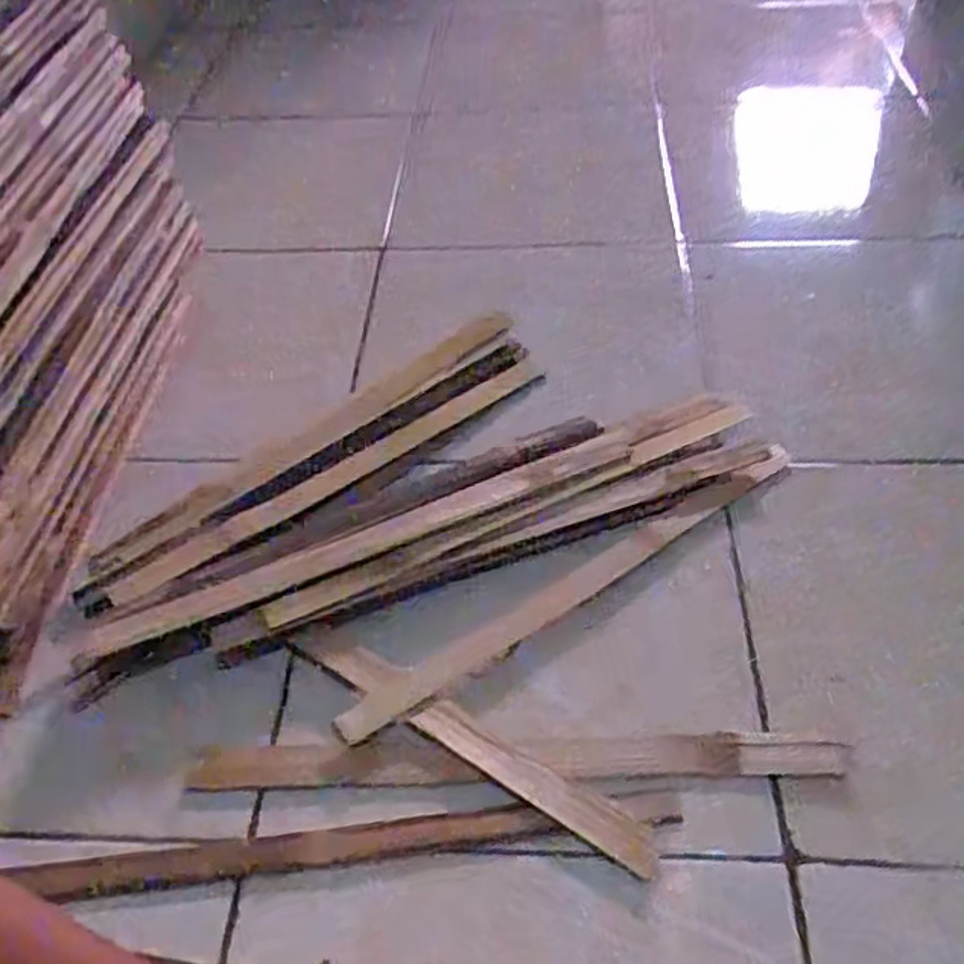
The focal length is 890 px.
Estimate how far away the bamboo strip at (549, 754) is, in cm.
53.2
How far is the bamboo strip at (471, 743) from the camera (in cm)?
54.0
